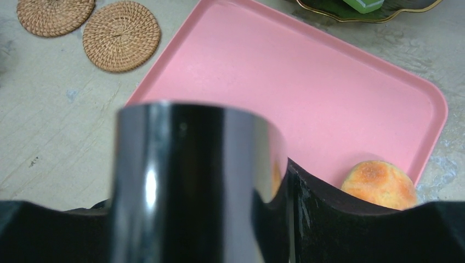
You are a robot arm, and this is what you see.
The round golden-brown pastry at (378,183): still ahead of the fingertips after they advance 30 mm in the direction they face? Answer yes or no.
No.
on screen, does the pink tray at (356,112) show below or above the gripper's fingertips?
Above.
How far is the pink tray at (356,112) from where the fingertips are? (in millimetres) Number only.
175
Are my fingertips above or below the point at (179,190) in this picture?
Above.
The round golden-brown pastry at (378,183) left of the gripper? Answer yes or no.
No.
